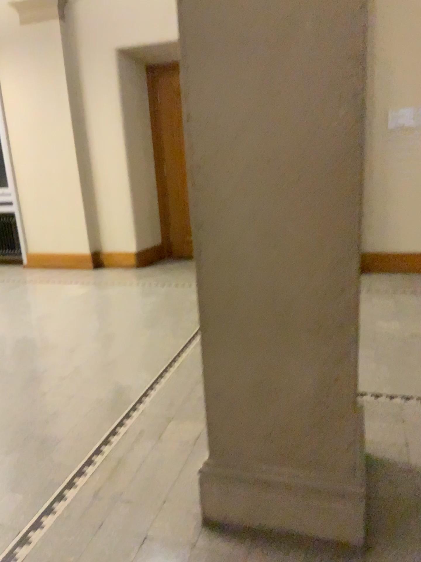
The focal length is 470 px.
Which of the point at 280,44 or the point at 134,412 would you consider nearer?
the point at 280,44

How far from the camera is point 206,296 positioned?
5.29 feet

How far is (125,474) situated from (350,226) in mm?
1563

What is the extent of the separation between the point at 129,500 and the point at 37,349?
2.06 m

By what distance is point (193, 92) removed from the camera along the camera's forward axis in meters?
1.44

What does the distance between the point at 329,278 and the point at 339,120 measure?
1.55ft

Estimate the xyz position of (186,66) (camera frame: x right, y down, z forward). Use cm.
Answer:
(-7, -64, 143)

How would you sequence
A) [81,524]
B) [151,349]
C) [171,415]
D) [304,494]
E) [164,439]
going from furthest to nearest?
[151,349], [171,415], [164,439], [81,524], [304,494]

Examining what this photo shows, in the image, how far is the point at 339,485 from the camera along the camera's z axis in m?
1.63

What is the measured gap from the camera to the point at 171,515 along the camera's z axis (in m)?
1.90

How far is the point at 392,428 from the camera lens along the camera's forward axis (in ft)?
7.93

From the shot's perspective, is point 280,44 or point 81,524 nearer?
point 280,44

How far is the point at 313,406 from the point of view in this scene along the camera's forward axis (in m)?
1.59

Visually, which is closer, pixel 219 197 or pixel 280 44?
pixel 280 44

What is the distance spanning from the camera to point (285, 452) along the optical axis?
1.67m

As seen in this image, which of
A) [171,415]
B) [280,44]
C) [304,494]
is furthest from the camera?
[171,415]

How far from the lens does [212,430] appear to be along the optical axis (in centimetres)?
174

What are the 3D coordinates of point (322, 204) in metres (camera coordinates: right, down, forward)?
(0.34, -0.21, 1.42)

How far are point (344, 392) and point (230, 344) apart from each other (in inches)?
16.1

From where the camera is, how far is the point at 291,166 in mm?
1420

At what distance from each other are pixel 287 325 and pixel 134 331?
8.74ft

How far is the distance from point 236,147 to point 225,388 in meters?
0.84

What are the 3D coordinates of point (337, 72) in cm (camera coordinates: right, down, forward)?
(36, -57, 131)
